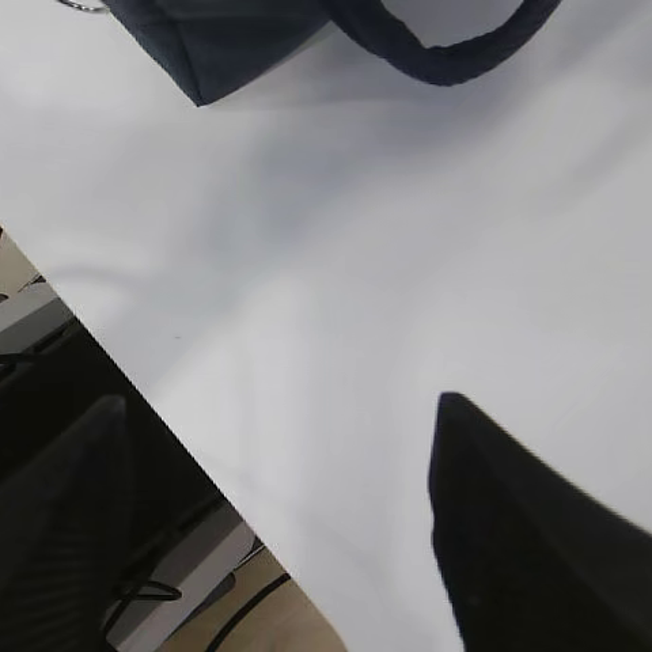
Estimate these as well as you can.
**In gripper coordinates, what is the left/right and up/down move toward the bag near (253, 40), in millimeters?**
left 5, up 57

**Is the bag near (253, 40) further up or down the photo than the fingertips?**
up

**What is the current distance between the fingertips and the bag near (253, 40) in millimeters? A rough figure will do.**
203

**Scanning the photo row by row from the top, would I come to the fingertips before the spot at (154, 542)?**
yes

